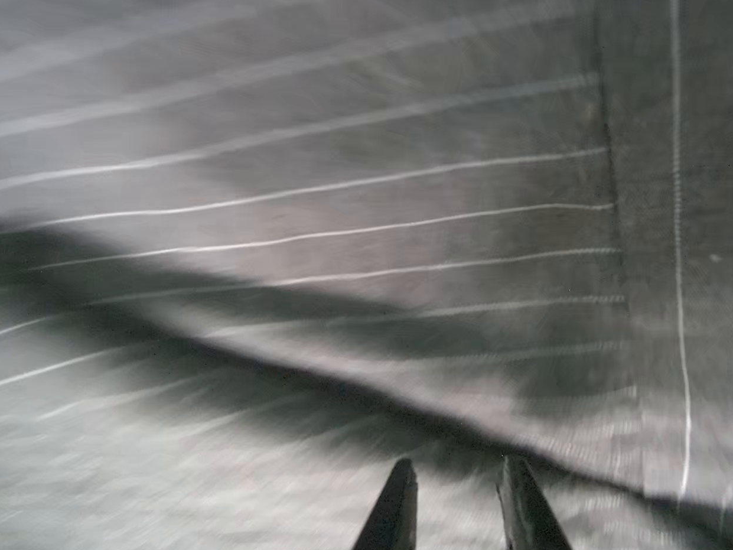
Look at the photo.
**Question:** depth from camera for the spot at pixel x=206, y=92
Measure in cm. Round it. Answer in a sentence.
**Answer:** The spot at pixel x=206, y=92 appears at a camera distance of 8 cm.

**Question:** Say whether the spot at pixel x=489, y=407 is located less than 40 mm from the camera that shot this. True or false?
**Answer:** false

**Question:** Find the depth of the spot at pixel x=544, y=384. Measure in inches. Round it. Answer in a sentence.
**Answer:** The camera sees the spot at pixel x=544, y=384 at a depth of 4 in.

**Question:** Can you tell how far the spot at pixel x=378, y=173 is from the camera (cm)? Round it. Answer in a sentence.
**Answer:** The estimated depth of the spot at pixel x=378, y=173 from the camera is 8 cm.

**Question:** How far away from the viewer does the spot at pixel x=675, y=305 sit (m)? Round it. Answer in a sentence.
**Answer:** From the viewpoint of this photo, the spot at pixel x=675, y=305 is 0.07 m away.

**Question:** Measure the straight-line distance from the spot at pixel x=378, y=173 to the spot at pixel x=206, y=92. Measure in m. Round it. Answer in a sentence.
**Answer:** As the crow flies, the spot at pixel x=378, y=173 to the spot at pixel x=206, y=92 is 0.04 m.

